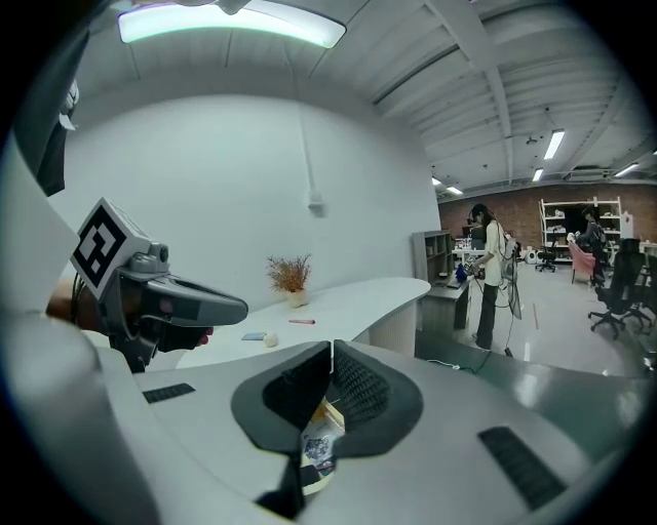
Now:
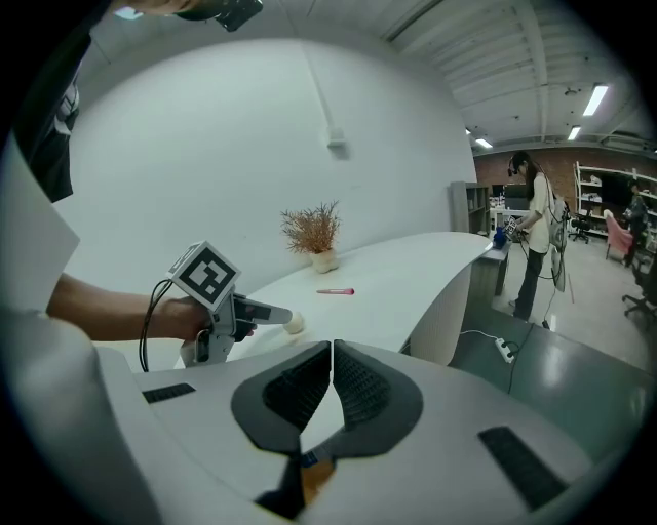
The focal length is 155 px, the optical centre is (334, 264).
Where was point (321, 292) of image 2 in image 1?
[292, 321]
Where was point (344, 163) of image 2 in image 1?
[321, 220]
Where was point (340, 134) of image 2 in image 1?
[319, 198]
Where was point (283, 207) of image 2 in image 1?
[268, 254]
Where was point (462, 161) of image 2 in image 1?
[426, 213]
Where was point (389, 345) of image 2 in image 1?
hidden
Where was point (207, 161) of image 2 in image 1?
[213, 208]
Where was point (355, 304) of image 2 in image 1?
[317, 331]
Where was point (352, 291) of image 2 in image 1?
[314, 322]
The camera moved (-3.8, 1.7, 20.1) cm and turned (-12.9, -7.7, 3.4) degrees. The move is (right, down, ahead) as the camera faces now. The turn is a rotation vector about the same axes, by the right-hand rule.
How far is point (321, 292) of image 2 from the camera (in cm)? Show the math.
In image 1: (292, 321)
Lens distortion: small
Corrected for the turn = (292, 321) rotated by (12.9, 7.7, -3.4) degrees = (318, 284)
Shift in y = 284 - 292 = -8 px, too small to triangulate
Depth ~ 45.1 cm
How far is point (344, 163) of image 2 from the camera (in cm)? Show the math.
In image 1: (321, 220)
Lens distortion: too large to triangulate
Depth ~ 71.1 cm
